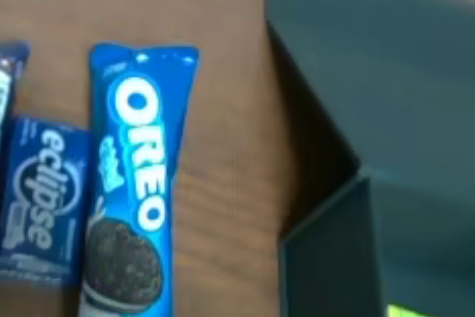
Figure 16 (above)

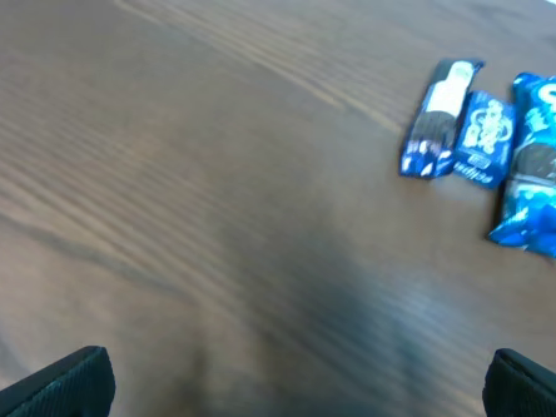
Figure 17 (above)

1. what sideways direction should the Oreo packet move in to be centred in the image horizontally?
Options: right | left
left
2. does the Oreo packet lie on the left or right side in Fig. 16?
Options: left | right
left
